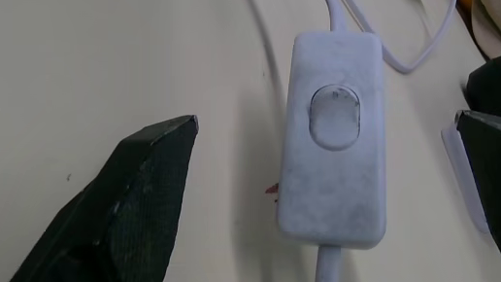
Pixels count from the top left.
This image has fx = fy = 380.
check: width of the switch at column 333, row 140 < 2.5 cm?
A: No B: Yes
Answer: B: Yes
